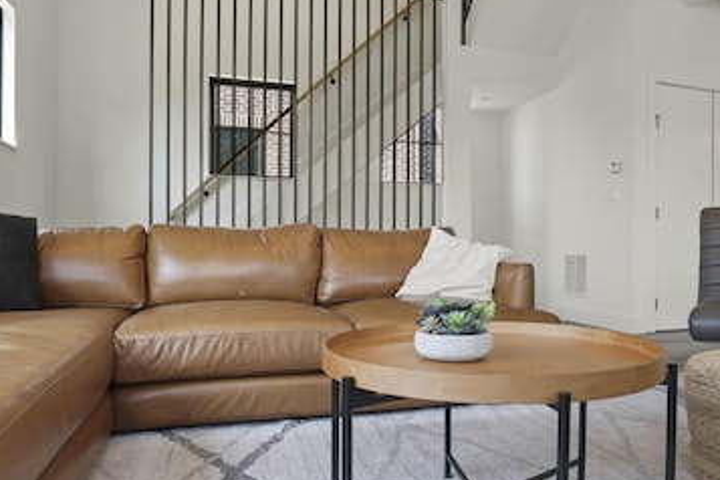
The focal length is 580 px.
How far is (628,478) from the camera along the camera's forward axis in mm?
1624

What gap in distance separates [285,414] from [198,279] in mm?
829

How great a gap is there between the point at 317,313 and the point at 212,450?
2.20 feet

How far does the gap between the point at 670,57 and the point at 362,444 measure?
12.9ft

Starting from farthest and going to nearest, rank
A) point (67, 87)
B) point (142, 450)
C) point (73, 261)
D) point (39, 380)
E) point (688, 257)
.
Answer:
1. point (67, 87)
2. point (688, 257)
3. point (73, 261)
4. point (142, 450)
5. point (39, 380)

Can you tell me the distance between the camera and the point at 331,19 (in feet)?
20.3

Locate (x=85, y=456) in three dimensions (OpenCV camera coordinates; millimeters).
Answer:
(-742, 596, 1670)

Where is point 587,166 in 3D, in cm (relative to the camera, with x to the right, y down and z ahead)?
(195, -62, 477)

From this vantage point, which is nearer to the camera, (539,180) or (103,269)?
(103,269)

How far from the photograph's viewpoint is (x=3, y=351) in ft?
4.68

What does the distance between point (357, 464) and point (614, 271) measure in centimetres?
338

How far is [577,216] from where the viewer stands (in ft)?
16.1

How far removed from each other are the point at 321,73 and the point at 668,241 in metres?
3.71

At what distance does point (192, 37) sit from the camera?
5.74 m

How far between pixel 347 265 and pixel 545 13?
3.35m

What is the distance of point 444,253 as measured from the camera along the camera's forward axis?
2.88 metres

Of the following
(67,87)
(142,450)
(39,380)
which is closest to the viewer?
(39,380)

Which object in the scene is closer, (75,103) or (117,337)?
(117,337)

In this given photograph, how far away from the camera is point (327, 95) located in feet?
18.6

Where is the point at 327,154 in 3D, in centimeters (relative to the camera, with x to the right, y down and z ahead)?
(-28, -80, 552)

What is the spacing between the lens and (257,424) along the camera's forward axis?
2.22 meters

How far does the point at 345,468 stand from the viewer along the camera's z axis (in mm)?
1085

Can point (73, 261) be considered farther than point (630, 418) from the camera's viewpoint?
Yes
